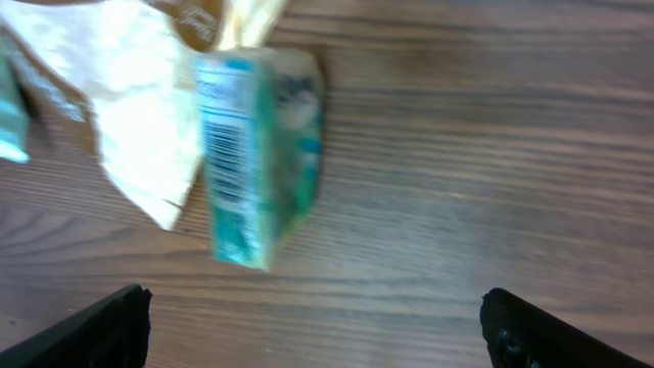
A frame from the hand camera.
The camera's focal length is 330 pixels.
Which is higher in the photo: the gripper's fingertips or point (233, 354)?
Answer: The gripper's fingertips
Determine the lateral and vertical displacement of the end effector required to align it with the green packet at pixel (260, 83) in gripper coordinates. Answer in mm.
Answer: Left: 18 mm / up: 58 mm
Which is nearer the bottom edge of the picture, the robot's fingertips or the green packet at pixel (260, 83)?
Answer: The robot's fingertips
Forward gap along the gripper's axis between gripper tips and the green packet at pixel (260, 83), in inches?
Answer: Approximately 0.9 in
